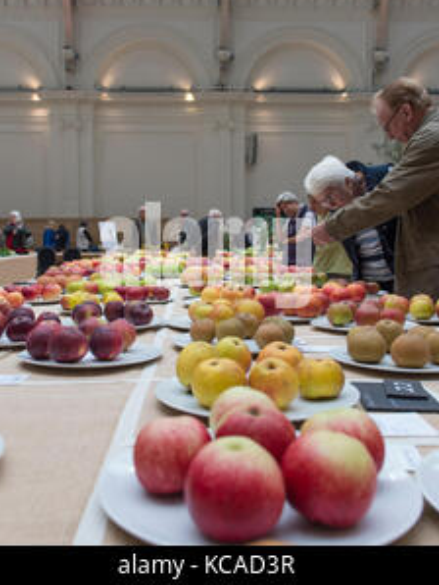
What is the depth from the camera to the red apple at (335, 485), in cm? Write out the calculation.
Opposite edges: (329, 431), (329, 528)
Physical size parallel to the image plane ≈ 10.0 cm
Apparent size = 528 - 431 = 97 px
Focal length ≈ 600 px
Distance = focal length · physical size / apparent size = 600 · 10.0 / 97 = 61.9 cm
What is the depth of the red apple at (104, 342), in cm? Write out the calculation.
Opposite edges: (106, 323), (106, 361)
Physical size parallel to the image plane ≈ 9.4 cm
Apparent size = 361 - 323 = 38 px
Distance = focal length · physical size / apparent size = 600 · 9.4 / 38 = 148.4 cm
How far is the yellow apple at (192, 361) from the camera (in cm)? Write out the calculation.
Opposite edges: (211, 343), (181, 384)
Physical size parallel to the image plane ≈ 9.9 cm
Apparent size = √((211 - 181)² + (384 - 343)²) = 51 px
Distance = focal length · physical size / apparent size = 600 · 9.9 / 51 = 116.5 cm
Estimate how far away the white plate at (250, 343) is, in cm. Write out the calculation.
Opposite edges: (172, 341), (305, 348)
Physical size parallel to the image plane ≈ 38.4 cm
Apparent size = √((305 - 172)² + (348 - 341)²) = 133 px
Distance = focal length · physical size / apparent size = 600 · 38.4 / 133 = 173.2 cm
